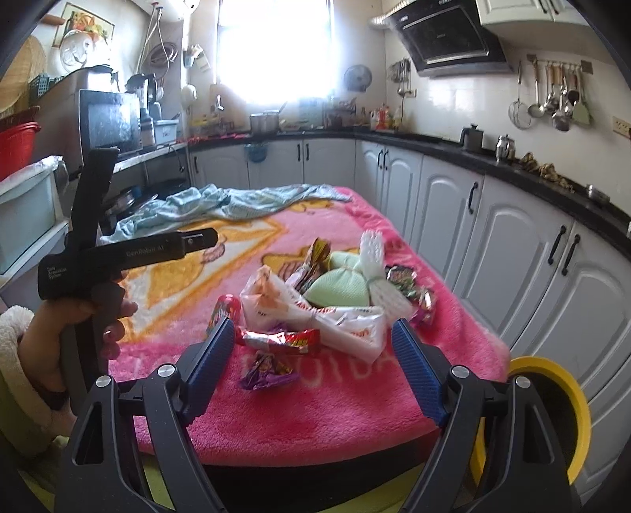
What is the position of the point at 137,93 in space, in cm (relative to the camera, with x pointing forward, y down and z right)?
(72.1, -80.7, -85.5)

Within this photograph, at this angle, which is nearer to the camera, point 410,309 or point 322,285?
point 410,309

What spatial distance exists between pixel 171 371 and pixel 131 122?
106.2cm

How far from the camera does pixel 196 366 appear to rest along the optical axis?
0.271 ft

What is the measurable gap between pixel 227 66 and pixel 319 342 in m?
2.42

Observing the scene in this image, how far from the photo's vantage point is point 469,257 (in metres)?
0.83

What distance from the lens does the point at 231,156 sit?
1.56m

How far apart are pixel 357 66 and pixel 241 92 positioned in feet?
3.72

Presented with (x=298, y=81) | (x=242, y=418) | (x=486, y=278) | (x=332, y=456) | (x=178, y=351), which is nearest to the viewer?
(x=332, y=456)

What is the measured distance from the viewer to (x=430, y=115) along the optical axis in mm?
1505

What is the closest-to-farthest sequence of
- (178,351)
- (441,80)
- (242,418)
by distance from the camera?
(242,418) < (178,351) < (441,80)

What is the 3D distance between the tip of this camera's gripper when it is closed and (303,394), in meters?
0.14

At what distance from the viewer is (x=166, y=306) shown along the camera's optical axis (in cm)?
32.6

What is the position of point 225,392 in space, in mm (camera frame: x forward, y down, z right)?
(215, 141, -93)

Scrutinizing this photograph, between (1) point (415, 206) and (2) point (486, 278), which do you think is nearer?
(2) point (486, 278)

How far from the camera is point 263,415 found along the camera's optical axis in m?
0.20

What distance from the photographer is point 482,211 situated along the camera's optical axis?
2.369 ft

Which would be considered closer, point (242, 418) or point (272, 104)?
point (242, 418)

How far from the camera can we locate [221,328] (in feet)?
0.36

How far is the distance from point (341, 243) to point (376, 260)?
174 millimetres

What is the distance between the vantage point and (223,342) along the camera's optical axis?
107 mm

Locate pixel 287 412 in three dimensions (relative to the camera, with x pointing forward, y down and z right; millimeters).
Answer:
(202, 149, -26)

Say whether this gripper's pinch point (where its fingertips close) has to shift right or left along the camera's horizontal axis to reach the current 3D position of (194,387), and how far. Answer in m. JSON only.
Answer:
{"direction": "left", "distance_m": 0.046}

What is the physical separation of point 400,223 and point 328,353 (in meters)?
1.22

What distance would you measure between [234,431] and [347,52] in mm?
2710

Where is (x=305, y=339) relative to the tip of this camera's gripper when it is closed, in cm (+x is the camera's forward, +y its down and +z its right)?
(9.4, 4.1, -0.8)

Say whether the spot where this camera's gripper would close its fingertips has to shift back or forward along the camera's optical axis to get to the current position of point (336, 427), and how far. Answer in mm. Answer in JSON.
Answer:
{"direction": "forward", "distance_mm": 57}
